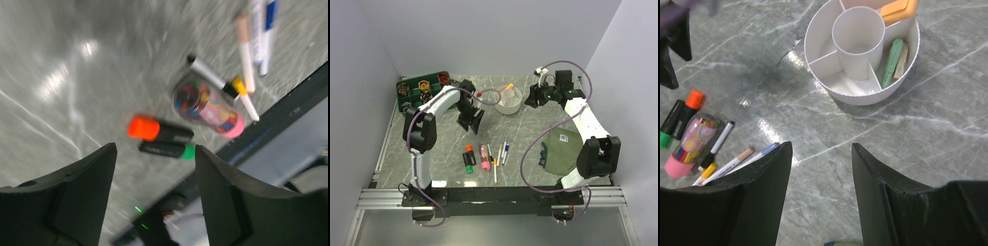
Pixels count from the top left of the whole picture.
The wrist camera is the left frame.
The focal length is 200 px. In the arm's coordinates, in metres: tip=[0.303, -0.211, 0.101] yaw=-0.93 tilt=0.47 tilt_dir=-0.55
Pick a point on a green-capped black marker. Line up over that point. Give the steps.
Green-capped black marker: pixel (169, 149)
Where the gripper would land: (122, 89)
Error right in the picture ≈ 0.053 m
Error up in the picture ≈ -0.109 m
Picture right, in the arm's axes = (cos(yaw), sin(yaw)) = (cos(-0.93), sin(-0.93)) = (0.598, -0.802)
Picture up, in the arm's axes = (-sin(yaw), cos(yaw)) = (0.802, 0.598)
Move = error right × picture right + error up × picture up = 0.053 × (0.598, -0.802) + (-0.109) × (0.802, 0.598) = (-0.056, -0.108) m
New position = tip + move = (0.303, -0.211) + (-0.056, -0.108) = (0.247, -0.319) m
Distance to move = √((-0.056)² + (-0.108)²) = 0.122 m
Lined up to begin with (within 0.02 m)? 0.122 ≥ 0.02, so no
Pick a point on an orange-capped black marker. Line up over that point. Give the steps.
Orange-capped black marker: pixel (159, 129)
Where the gripper would land: (122, 89)
Error right in the picture ≈ 0.037 m
Error up in the picture ≈ -0.060 m
Picture right, in the arm's axes = (cos(yaw), sin(yaw)) = (cos(-0.93), sin(-0.93)) = (0.598, -0.802)
Picture up, in the arm's axes = (-sin(yaw), cos(yaw)) = (0.802, 0.598)
Move = error right × picture right + error up × picture up = 0.037 × (0.598, -0.802) + (-0.060) × (0.802, 0.598) = (-0.026, -0.066) m
New position = tip + move = (0.303, -0.211) + (-0.026, -0.066) = (0.277, -0.277) m
Distance to move = √((-0.026)² + (-0.066)²) = 0.071 m
Lined up to begin with (within 0.02 m)? 0.071 ≥ 0.02, so no
